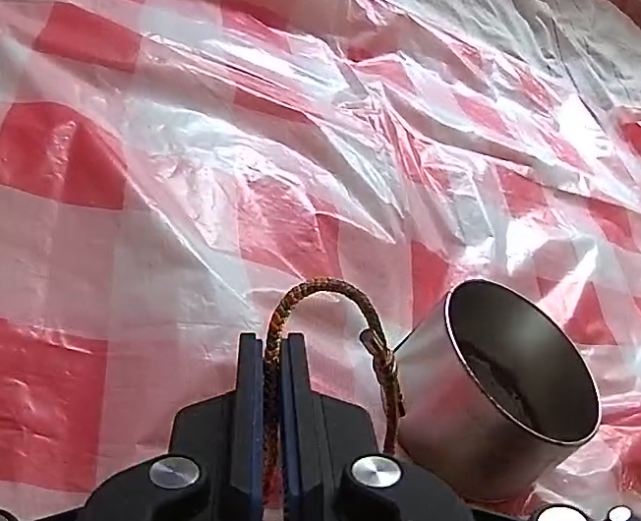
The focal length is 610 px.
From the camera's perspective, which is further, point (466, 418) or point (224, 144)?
point (224, 144)

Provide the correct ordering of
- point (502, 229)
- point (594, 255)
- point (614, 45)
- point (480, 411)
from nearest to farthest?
1. point (480, 411)
2. point (502, 229)
3. point (594, 255)
4. point (614, 45)

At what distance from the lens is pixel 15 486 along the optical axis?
0.502 feet

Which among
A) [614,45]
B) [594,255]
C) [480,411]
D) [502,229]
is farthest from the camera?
[614,45]

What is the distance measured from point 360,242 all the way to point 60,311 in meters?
0.166

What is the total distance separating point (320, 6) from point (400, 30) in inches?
3.53

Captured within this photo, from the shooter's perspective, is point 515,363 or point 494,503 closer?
point 494,503

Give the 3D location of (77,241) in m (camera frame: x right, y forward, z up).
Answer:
(-0.088, 0.208, 0.006)

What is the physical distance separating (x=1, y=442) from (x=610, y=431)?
0.310 m

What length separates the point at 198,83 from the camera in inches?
12.36

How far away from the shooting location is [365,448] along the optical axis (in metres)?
0.094

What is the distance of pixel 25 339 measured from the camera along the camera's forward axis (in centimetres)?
17.8

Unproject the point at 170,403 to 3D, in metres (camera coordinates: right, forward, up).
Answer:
(-0.048, 0.189, -0.047)

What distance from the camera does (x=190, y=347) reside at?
20.2 centimetres

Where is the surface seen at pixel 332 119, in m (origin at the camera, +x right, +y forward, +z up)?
(0.008, 0.362, 0.086)

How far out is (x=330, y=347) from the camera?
26.0 cm

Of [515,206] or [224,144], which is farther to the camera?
[515,206]

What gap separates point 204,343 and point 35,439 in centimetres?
6.7

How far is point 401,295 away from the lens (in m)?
0.316

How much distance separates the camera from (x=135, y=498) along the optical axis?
0.241ft

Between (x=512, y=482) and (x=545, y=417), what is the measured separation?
0.188ft

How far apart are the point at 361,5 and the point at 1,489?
1.517ft

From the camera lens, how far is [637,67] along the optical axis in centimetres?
92.1
